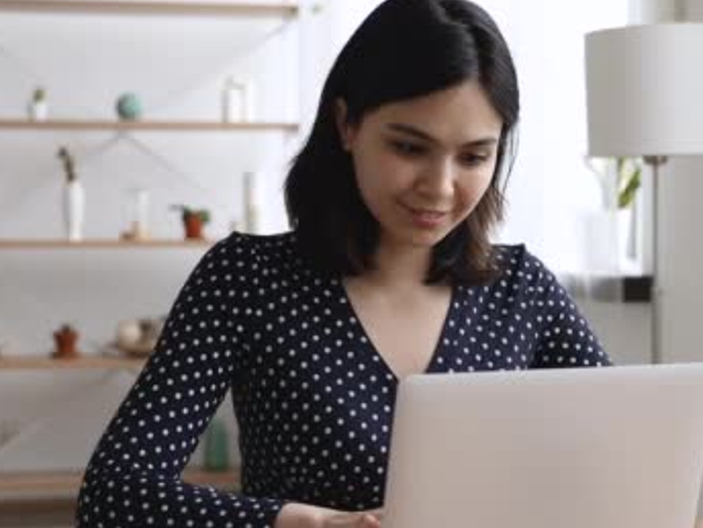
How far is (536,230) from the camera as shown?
15.0ft

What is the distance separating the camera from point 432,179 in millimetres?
1657

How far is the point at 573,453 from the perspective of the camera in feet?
4.12

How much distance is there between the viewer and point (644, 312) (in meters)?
4.27

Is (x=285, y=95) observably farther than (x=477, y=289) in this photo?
Yes

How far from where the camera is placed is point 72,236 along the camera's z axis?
17.4ft

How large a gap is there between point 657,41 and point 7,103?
2933 mm

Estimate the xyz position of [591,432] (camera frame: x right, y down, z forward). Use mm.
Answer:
(184, 129, 1259)

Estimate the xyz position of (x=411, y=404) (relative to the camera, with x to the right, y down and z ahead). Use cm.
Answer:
(4, 10, 121)

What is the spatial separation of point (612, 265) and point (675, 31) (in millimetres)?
1300

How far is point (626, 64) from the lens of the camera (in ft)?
10.6

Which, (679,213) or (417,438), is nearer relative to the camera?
(417,438)

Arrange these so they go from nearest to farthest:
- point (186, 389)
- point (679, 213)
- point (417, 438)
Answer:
1. point (417, 438)
2. point (186, 389)
3. point (679, 213)

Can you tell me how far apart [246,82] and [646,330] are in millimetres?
1849

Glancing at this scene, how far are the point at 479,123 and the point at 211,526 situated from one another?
48cm

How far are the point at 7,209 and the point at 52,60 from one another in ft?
1.71

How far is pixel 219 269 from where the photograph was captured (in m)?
1.80

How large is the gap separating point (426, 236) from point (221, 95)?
398 centimetres

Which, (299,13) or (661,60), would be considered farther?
(299,13)

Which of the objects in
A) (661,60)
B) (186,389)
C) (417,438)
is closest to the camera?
(417,438)

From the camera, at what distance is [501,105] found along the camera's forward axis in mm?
1685

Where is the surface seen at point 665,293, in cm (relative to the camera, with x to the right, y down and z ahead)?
(78, 7, 406)

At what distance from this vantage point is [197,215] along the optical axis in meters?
5.38
